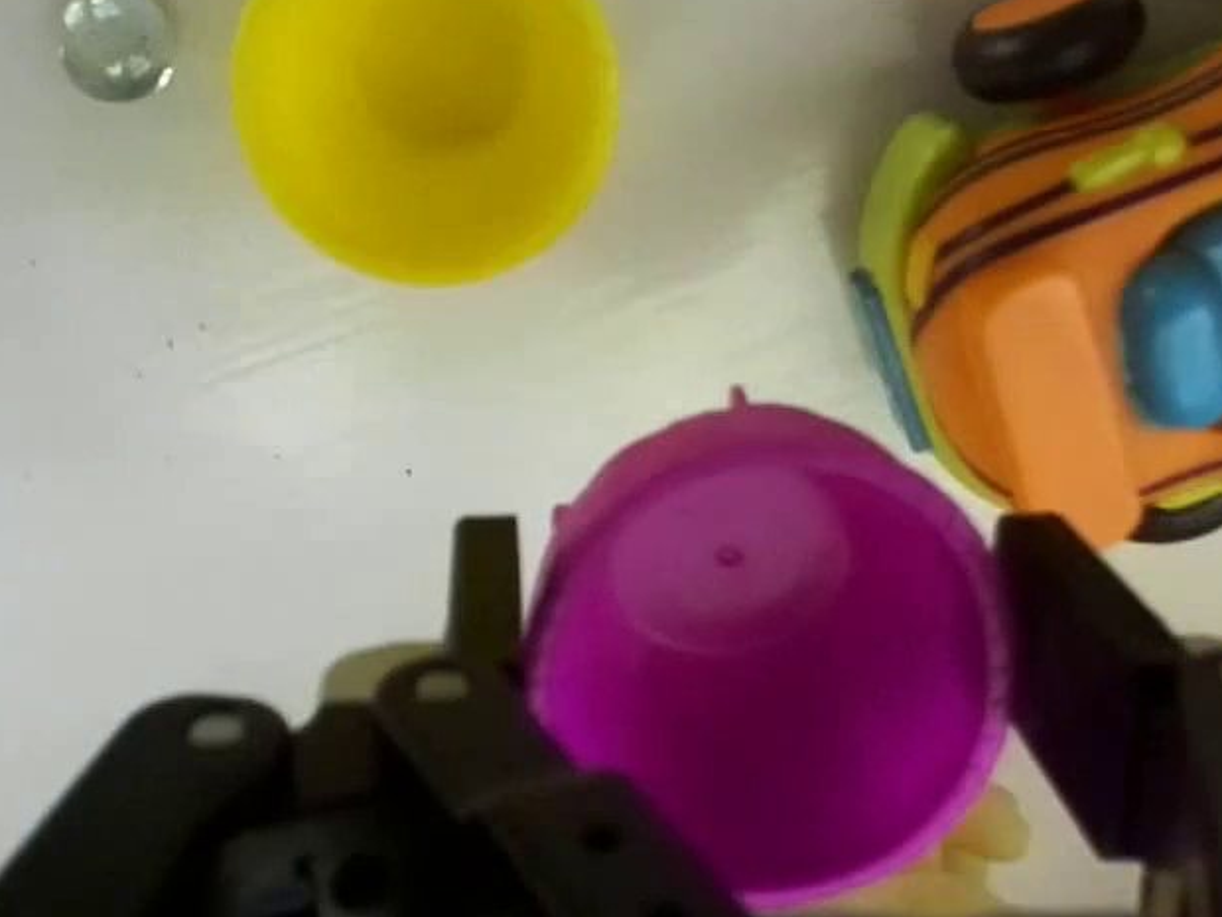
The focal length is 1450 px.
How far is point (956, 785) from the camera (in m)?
0.175
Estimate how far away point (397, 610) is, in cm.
30.4
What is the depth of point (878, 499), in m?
0.189
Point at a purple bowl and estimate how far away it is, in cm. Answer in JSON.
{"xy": [771, 677], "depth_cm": 20.1}
